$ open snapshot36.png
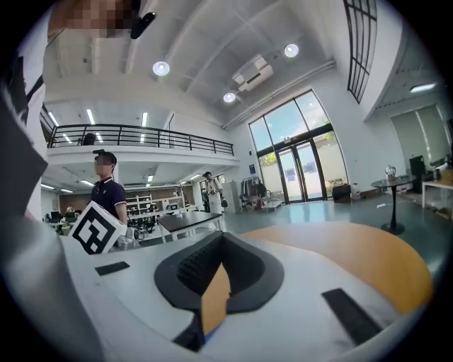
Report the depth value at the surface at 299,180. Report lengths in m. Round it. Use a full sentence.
Relative to the camera, the surface at 299,180 sits at a depth of 3.4 metres.

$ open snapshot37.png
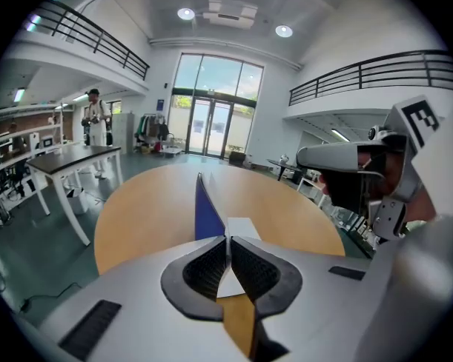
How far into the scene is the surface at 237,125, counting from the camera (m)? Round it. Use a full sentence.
The range from the camera to the surface at 237,125 is 3.8 metres.

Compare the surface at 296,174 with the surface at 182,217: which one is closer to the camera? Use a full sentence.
Out of the surface at 296,174 and the surface at 182,217, closest to the camera is the surface at 182,217.

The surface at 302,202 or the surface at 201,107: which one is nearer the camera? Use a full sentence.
Looking at the surface at 302,202 and the surface at 201,107, what sits nearer the lens is the surface at 302,202.

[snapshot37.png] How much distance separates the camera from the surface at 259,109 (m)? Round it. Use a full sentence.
The surface at 259,109 appears at a camera distance of 3.5 metres.

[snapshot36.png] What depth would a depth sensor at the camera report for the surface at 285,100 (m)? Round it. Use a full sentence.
From the lens, the surface at 285,100 is about 3.2 metres away.

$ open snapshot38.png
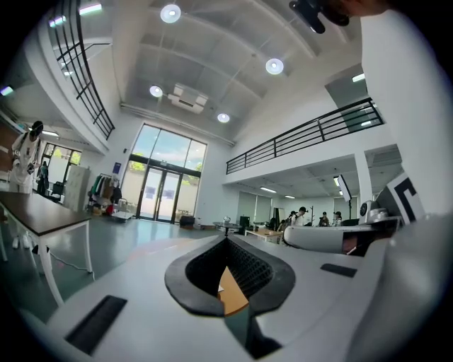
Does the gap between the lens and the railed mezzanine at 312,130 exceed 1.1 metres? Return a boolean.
True

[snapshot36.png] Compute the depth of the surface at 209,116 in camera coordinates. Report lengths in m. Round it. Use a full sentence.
The distance between the camera and the surface at 209,116 comes out to 4.5 metres.

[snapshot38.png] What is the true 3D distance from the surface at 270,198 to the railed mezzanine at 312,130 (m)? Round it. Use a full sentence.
The real-world distance between the surface at 270,198 and the railed mezzanine at 312,130 is approximately 5.1 metres.

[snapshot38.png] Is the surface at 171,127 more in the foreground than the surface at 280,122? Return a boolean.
False

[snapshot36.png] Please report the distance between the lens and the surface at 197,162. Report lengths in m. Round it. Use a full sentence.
The camera depth at the surface at 197,162 is 3.5 metres.

